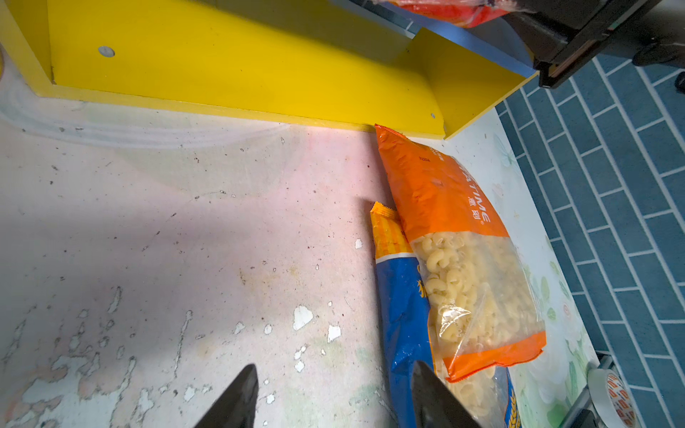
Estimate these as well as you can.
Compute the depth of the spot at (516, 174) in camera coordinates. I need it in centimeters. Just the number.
56.5

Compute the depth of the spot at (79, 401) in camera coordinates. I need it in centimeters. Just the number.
14.1

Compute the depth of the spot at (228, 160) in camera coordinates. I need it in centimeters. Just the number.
22.8

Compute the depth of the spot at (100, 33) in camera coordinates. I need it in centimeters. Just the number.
19.3

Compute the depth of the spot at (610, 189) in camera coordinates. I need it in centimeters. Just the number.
50.9

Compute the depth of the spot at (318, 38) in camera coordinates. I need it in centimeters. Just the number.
32.5

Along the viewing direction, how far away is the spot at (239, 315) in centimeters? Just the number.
19.6

